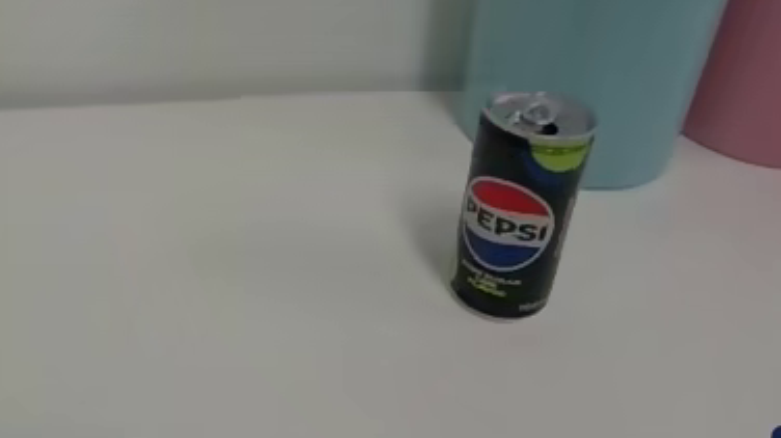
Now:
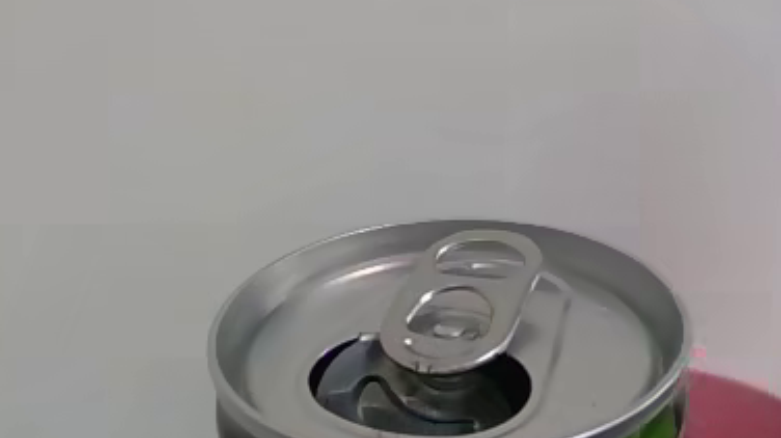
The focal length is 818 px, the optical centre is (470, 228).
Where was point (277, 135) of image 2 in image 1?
out of view
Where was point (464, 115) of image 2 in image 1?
out of view
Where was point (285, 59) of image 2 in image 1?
out of view
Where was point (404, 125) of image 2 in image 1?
out of view
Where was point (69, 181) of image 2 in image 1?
out of view
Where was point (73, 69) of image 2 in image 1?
out of view
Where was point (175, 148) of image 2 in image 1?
out of view
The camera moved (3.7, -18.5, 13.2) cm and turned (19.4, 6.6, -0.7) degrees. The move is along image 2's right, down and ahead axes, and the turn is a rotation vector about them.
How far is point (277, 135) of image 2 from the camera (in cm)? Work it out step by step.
In image 1: out of view, so can't triangulate
Estimated depth ≈ 37.4 cm
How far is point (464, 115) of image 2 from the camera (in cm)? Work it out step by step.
In image 1: out of view, so can't triangulate
Estimated depth ≈ 41.5 cm
